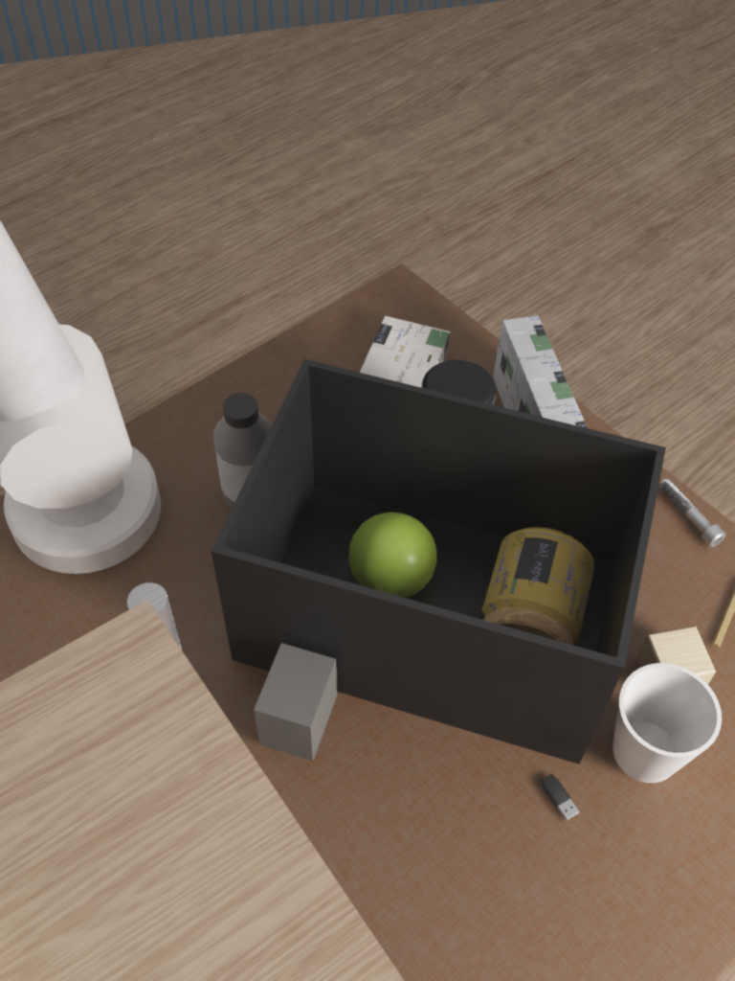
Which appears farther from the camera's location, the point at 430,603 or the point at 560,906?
the point at 430,603

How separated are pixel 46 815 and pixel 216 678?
0.47 metres

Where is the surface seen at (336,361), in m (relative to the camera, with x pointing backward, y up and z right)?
(-1.099, 0.135, -0.033)

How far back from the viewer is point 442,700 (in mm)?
827

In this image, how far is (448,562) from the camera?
949mm

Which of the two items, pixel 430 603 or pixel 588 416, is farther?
pixel 588 416

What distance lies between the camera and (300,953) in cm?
38.1

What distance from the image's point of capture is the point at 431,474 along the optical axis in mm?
928

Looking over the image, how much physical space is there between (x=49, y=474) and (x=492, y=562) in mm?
393

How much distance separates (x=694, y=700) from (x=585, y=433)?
22.4 cm

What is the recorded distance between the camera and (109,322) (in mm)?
2331

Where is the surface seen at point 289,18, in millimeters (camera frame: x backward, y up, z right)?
(-3034, 1368, -226)

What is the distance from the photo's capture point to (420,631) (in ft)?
2.46

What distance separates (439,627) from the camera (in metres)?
0.74

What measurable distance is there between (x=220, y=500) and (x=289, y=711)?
26.5 cm

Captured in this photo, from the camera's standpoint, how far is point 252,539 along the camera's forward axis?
832mm

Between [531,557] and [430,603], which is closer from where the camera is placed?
[531,557]
